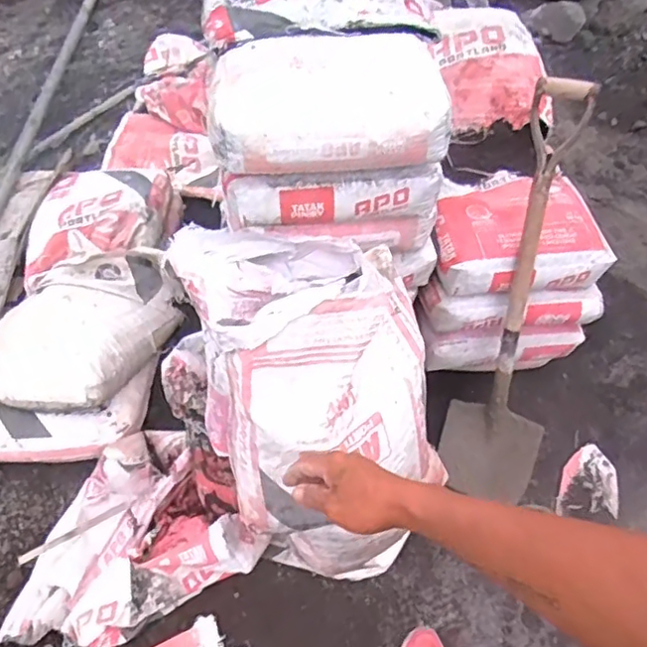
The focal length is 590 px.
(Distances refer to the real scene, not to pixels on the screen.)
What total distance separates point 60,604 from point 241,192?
0.900 metres

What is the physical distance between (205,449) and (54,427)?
384 mm

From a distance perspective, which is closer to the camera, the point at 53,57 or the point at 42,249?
the point at 42,249

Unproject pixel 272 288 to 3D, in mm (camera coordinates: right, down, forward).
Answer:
(-89, -61, 1029)

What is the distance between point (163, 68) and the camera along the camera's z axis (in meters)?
2.075

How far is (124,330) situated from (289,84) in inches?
28.73

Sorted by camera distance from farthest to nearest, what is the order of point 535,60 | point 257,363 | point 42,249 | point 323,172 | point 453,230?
1. point 42,249
2. point 535,60
3. point 453,230
4. point 323,172
5. point 257,363

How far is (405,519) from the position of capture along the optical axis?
1.652 ft

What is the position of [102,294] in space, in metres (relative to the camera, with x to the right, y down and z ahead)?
(-0.538, -0.071, 1.440)

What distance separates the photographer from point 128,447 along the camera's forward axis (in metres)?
1.294

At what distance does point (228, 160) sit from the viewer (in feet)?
3.018

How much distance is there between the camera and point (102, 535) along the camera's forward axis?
1.262 m

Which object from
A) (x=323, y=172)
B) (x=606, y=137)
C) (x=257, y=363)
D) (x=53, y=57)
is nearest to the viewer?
(x=257, y=363)

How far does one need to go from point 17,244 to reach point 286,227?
90.7 cm

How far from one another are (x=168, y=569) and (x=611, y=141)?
179.4 cm

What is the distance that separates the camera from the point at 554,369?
57.89 inches

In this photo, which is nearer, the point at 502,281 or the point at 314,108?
the point at 314,108

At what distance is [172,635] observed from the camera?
1.213m

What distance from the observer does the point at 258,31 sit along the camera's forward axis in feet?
3.197

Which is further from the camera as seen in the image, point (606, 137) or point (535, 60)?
point (606, 137)

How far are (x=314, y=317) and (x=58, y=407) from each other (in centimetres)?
76.5

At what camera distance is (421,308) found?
1.291m

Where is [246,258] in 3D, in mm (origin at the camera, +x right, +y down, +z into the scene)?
(-135, -115, 1041)
